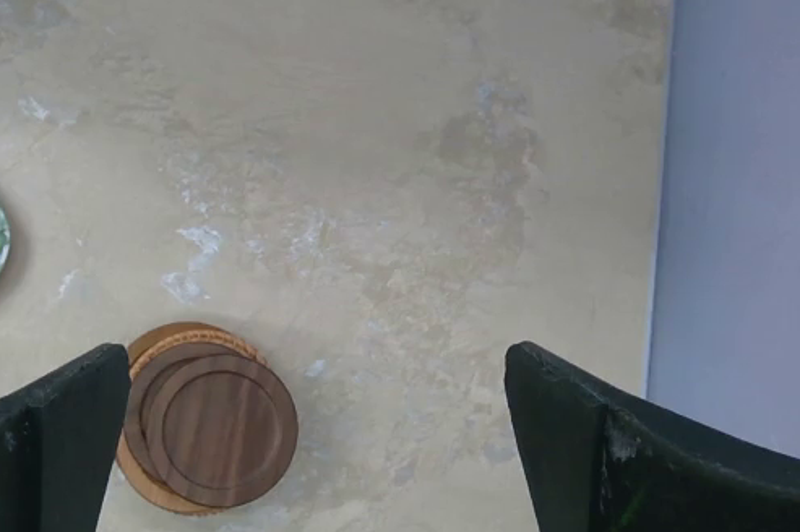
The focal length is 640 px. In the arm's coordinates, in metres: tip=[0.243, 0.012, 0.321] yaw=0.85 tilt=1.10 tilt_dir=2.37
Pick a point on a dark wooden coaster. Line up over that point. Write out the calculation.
Dark wooden coaster: pixel (224, 424)
Spot straight below the gripper: (283, 394)
Gap right in the image ≈ -0.035 m
Gap up in the image ≈ -0.018 m
Image right, in the arm's axes = (cos(yaw), sin(yaw)) = (cos(0.85), sin(0.85)) = (0.660, 0.751)
Image up, in the arm's axes = (-sin(yaw), cos(yaw)) = (-0.751, 0.660)
Move = gap right × image right + gap up × image up = -0.035 × (0.660, 0.751) + (-0.018) × (-0.751, 0.660) = (-0.010, -0.038) m
New position = tip + move = (0.243, 0.012) + (-0.010, -0.038) = (0.233, -0.026) m
Distance to move = √((-0.010)² + (-0.038)²) = 0.039 m
Lined up before moving (within 0.02 m)? 0.039 ≥ 0.02, so no
